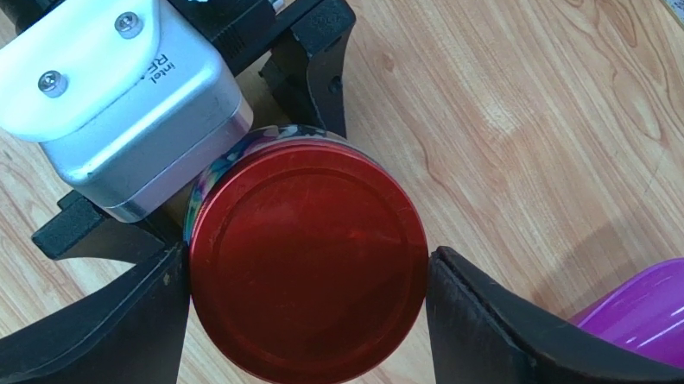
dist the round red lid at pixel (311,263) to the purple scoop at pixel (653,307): 20.4 cm
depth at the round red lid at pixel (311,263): 14.0 cm
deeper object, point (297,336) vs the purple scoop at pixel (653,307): The purple scoop at pixel (653,307)
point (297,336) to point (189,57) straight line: 7.3 cm
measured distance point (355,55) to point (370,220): 16.1 cm
